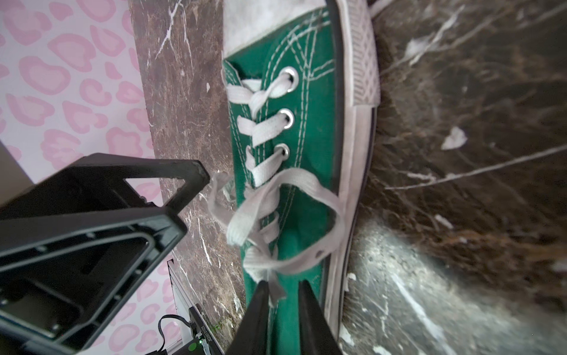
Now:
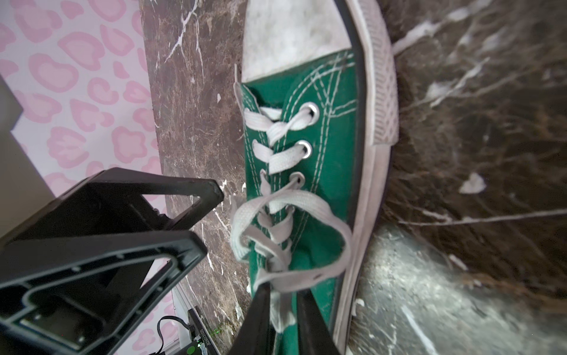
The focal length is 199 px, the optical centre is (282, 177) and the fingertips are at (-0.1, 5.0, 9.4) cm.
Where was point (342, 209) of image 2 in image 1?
[326, 176]
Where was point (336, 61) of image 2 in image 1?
[312, 20]
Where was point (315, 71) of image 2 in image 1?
[292, 33]
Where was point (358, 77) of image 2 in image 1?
[335, 36]
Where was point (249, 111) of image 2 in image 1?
[231, 85]
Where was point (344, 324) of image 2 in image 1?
[336, 298]
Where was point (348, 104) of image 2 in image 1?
[326, 64]
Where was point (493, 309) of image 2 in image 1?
[479, 265]
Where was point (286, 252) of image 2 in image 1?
[273, 226]
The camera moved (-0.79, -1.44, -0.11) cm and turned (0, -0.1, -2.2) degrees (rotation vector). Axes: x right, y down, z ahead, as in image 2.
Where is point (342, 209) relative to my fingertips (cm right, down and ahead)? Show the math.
Match in image 1: (326, 176)
Lens distortion: small
With the camera's turn undone = (326, 176) rotated by (0, 0.1, 2.2) degrees = (326, 178)
Parallax in y = 178 − 209 = -31 px
Pixels from centre = 178 − 177 = 1 px
Depth = (focal length × move down − pixels from centre × move ahead) / parallax = (199 × (-1.44) − 1 × (-0.11)) / (-31) = (-286.56 − (-0.11)) / (-31) = -286.45 / (-31) = 9.2 cm
Right of the camera = (x − centre x) × depth / focal length = (342 − 282) × 9.2 / 199 = 2.8 cm
Down from the camera = (y − centre y) × depth / focal length = (209 − 177) × 9.2 / 199 = 1.5 cm
Offset = (right, down, depth) − fingertips = (2.8, 1.5, 9.2) − (-0.1, 5.0, 9.4) = (2.9, -3.5, -0.2) cm
Between the fingers? no
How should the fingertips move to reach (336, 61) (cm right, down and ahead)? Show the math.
Match in image 1: (312, 20)
Lens distortion: small
With the camera's turn undone = (312, 20) rotated by (0, 0.1, 2.2) degrees = (318, 21)
Parallax in y = 21 − 61 = -40 px
Pixels from centre = 21 − 177 = -156 px
Depth = (focal length × move down − pixels from centre × move ahead) / parallax = (199 × (-1.44) − (-156) × (-0.11)) / (-40) = (-286.56 − 17.16) / (-40) = -303.72 / (-40) = 7.6 cm
Right of the camera ≈ 2.1 cm
Down from the camera ≈ -4.2 cm
Offset = (right, down, depth) − fingertips = (2.1, -4.2, 7.6) − (-0.1, 5.0, 9.4) = (2.2, -9.2, -1.8) cm
Between the fingers? no
